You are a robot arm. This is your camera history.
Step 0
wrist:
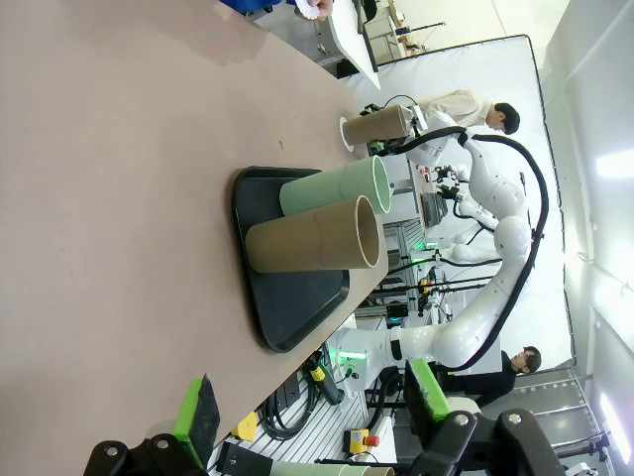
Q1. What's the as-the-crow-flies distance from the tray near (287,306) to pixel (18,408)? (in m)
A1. Taking depth into account, the tray near (287,306) and pixel (18,408) are 0.400 metres apart.

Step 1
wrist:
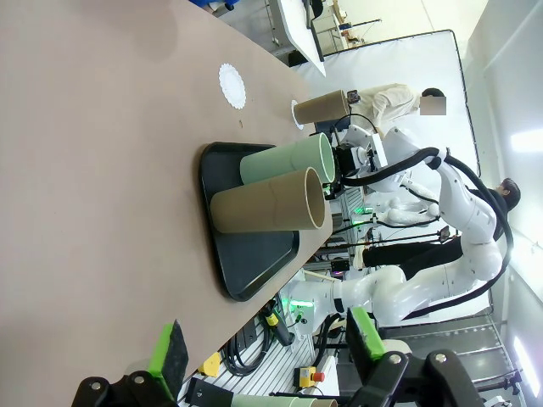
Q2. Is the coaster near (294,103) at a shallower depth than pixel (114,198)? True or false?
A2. False.

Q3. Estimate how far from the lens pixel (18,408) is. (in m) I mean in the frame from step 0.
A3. The distance from the camera to pixel (18,408) is 0.173 metres.

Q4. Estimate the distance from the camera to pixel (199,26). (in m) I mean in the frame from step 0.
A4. The distance between the camera and pixel (199,26) comes out to 0.415 metres.

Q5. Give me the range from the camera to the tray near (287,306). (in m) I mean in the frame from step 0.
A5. In camera coordinates, the tray near (287,306) has a depth of 0.534 metres.

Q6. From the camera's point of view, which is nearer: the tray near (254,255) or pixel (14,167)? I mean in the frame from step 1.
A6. Between the tray near (254,255) and pixel (14,167), the one that comes first in depth is pixel (14,167).

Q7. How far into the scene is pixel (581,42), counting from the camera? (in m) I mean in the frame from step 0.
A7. The picture puts pixel (581,42) at a depth of 2.296 metres.

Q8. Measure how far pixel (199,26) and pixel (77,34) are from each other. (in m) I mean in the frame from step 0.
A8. A string stretched from pixel (199,26) to pixel (77,34) would measure 0.211 metres.

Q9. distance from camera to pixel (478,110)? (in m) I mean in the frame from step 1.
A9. The distance from the camera to pixel (478,110) is 2.942 metres.

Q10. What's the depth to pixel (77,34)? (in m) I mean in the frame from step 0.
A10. Pixel (77,34) lies at roughly 0.243 metres from the camera.

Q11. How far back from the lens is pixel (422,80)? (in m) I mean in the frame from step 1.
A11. The distance between the lens and pixel (422,80) is 2.397 metres.

